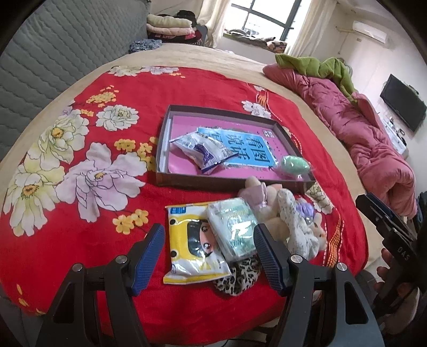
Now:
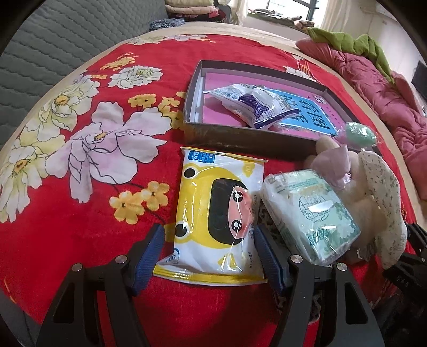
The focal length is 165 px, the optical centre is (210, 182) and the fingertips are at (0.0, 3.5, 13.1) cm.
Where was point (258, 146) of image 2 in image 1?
[204, 184]
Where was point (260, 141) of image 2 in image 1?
[205, 182]
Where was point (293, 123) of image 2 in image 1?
[236, 162]
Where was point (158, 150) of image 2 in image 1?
[140, 189]
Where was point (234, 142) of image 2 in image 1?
[188, 183]
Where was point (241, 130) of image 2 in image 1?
[191, 177]
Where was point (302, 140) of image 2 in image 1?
[234, 180]
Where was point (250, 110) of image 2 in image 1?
[201, 156]
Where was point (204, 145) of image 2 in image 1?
[168, 184]
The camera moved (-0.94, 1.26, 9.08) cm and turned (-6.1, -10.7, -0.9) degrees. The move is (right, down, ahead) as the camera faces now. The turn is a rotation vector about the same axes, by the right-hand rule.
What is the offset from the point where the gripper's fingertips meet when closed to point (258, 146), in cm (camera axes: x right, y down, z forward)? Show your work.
In image 1: (204, 184)
Lens distortion: too large to triangulate
Depth by eye: about 15.1 cm
Right of the camera: about 4.6 cm
Down from the camera: about -3.5 cm
Offset = (right, down, depth) - fingertips = (4.6, -3.5, 15.1) - (0.0, 3.5, 13.1) = (4.6, -7.0, 2.0) cm
Would the fingertips close on that exact spot? no
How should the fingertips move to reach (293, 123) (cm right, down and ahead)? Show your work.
In image 1: (236, 162)
Lens distortion: too large to triangulate
Depth by eye: about 20.0 cm
Right of the camera: about 11.7 cm
Down from the camera: about -8.3 cm
Offset = (right, down, depth) - fingertips = (11.7, -8.3, 20.0) - (0.0, 3.5, 13.1) = (11.7, -11.8, 6.9) cm
Would the fingertips close on that exact spot? no
